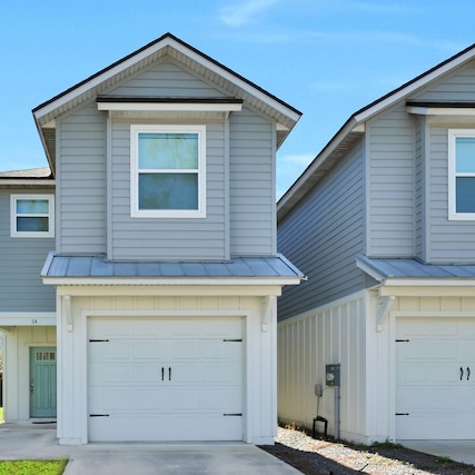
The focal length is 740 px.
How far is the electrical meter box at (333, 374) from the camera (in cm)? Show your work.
Edge pixels: (332, 363), (332, 386)
Real size ≈ 41.2 cm
Size in the image = 386 - 363 = 23 px
Distance from the camera = focal length × real size / size in the image = 740 × 41.2 / 23 = 1325.6 cm
